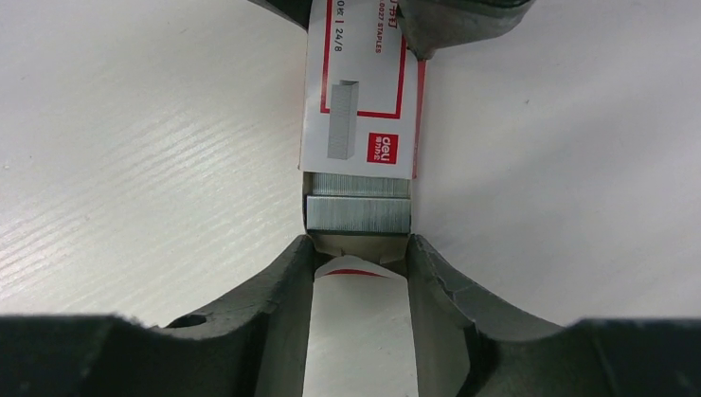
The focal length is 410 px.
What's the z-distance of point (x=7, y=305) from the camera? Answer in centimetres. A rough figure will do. 17 centimetres.
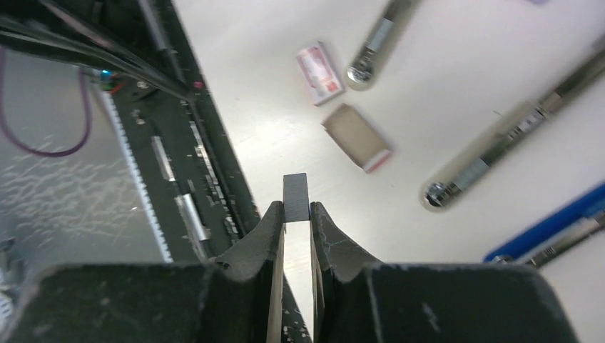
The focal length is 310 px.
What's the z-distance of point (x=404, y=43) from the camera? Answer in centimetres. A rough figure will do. 36 centimetres.
